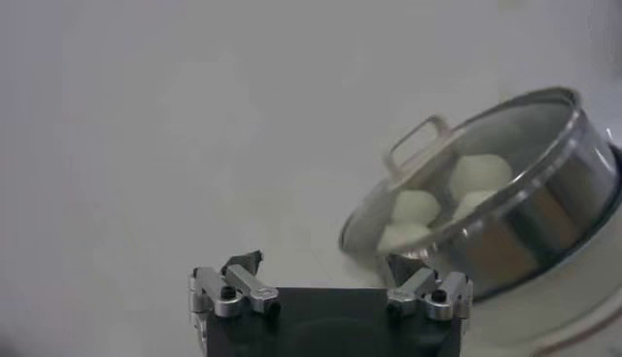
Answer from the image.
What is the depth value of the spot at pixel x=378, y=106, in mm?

About 701 millimeters

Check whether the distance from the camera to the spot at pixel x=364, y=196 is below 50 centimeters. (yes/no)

No

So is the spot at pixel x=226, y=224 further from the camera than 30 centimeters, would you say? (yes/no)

Yes

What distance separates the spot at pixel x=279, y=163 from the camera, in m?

About 0.683 meters

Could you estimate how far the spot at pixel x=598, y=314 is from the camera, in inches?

About 10.4 inches

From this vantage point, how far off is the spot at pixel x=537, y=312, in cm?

About 26.1 centimeters

